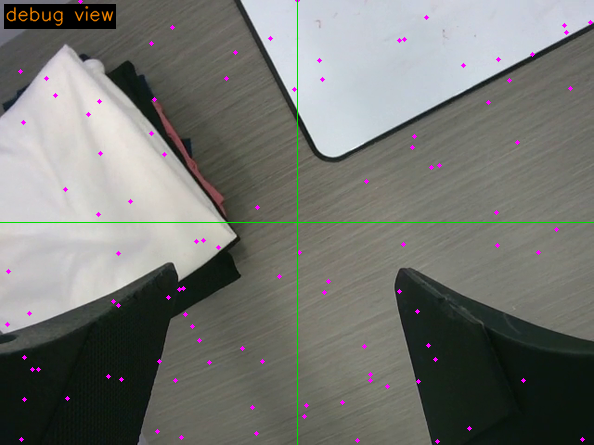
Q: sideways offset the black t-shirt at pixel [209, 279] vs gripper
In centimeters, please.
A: 8.4 centimeters to the left
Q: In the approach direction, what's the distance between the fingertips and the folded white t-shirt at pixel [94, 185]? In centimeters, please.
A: 15.5 centimeters
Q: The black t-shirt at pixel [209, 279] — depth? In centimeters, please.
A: 36.3 centimeters
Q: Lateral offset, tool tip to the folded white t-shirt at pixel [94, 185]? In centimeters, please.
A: 17.8 centimeters to the left
